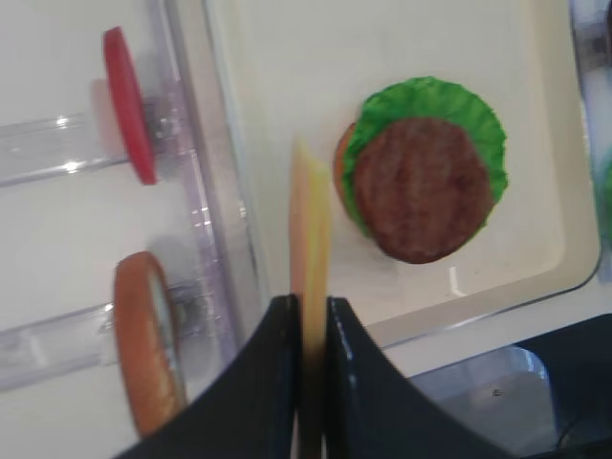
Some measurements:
### Do you think the point at 166,87 or the red tomato slice seen at 129,105 is closer to the camera?
red tomato slice seen at 129,105

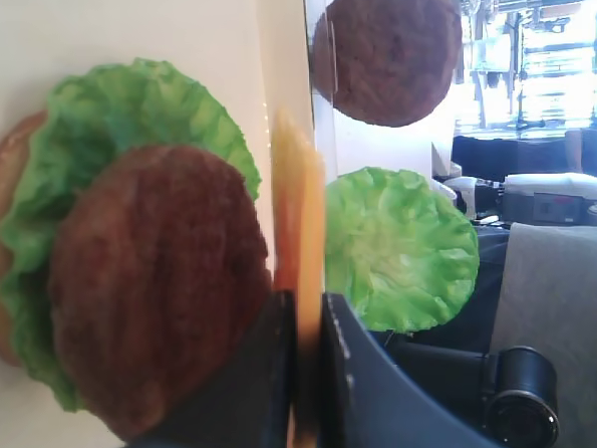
### Do you think the point at 139,46 or the point at 136,447 is closer to the camera?
point at 136,447

